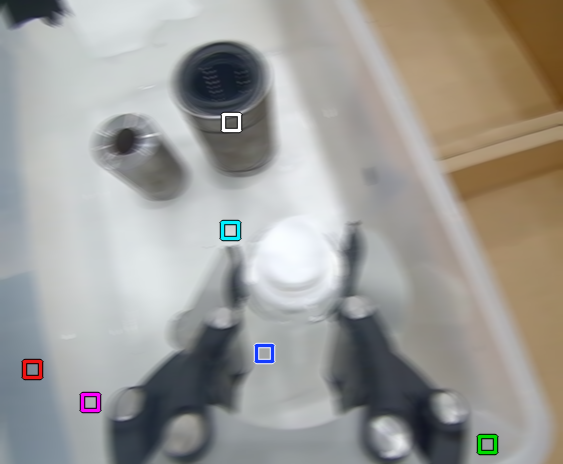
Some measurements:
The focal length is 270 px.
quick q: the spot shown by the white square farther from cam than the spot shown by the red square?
no
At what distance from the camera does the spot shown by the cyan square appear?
about 20.6 centimetres
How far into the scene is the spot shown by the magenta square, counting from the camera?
about 18.2 centimetres
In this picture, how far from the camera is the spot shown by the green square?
about 9.0 centimetres
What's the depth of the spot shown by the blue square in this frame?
about 18.4 centimetres
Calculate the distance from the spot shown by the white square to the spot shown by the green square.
about 18.7 centimetres
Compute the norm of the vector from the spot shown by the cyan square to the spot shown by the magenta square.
about 15.3 centimetres
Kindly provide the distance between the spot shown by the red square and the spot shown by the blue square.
about 16.8 centimetres
